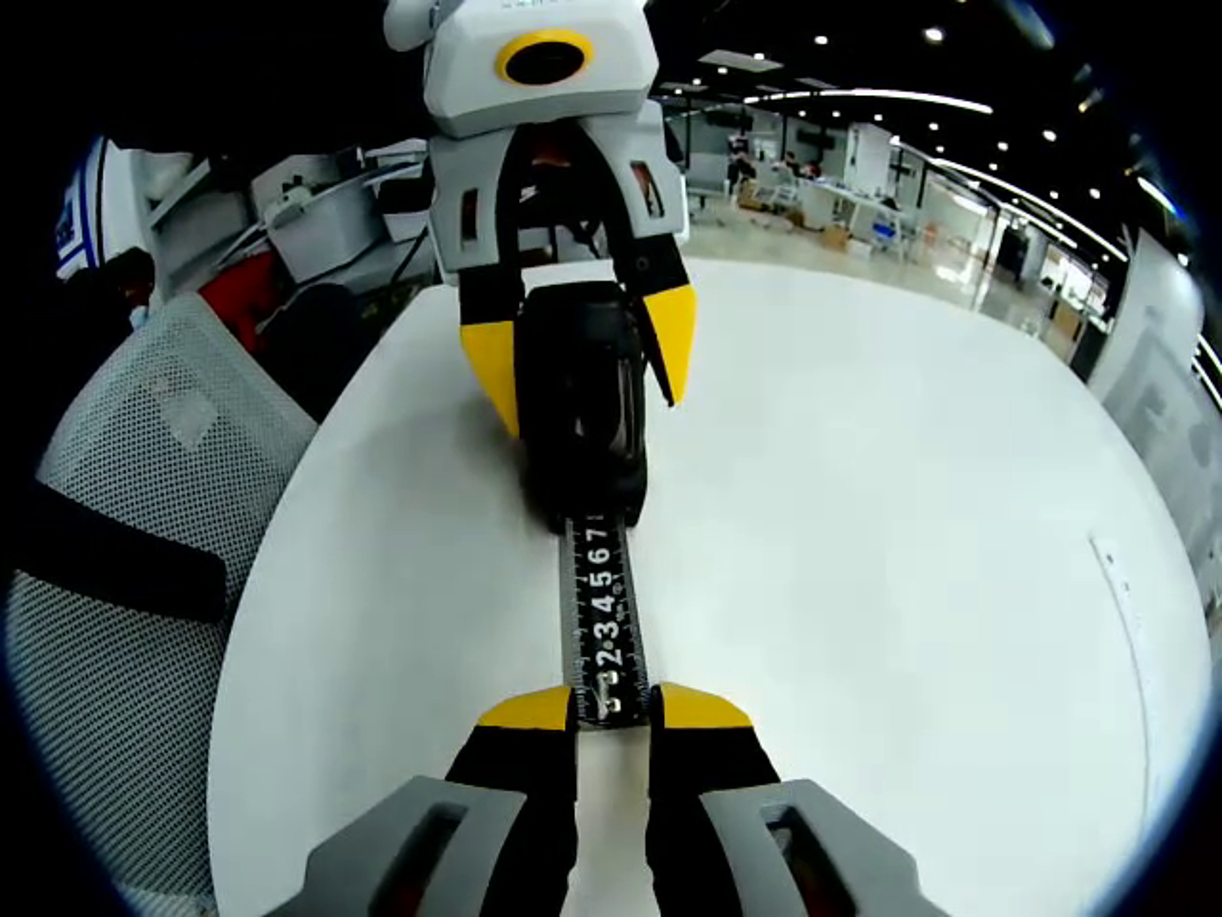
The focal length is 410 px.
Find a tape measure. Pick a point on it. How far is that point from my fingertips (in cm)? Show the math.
Where the fingertips would meet: pixel (627, 674), depth ≈ 12.5 cm
Tape measure: pixel (608, 679), depth ≈ 11.7 cm
Ahead = object depth - fingertip depth = 11.7 - 12.5 = -0.8 cm
Right of the fingertips ≈ -0.6 cm
Down from the fingertips ≈ -0.2 cm
Total distance = sqrt(ahead^2 + right^2 + down^2) = sqrt((-0.8)^2 + (-0.6)^2 + (-0.2)^2) = 1.0 cm
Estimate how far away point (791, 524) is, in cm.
17.3
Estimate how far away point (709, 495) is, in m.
0.185
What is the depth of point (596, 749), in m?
0.114
